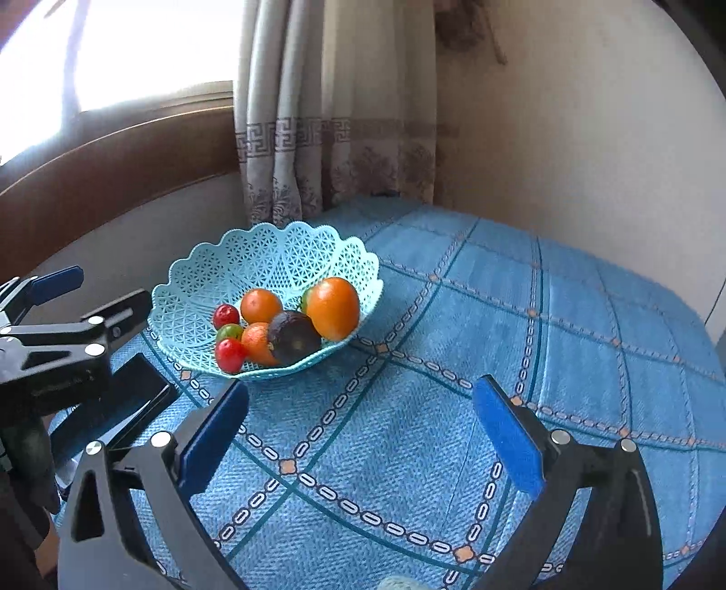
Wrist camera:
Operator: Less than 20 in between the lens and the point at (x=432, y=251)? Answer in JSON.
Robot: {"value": true}
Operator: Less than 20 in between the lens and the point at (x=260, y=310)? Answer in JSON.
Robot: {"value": true}
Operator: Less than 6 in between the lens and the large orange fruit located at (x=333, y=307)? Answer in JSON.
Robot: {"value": false}
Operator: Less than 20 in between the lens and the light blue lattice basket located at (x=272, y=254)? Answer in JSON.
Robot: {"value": true}
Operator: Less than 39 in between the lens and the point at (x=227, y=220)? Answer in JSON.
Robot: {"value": true}
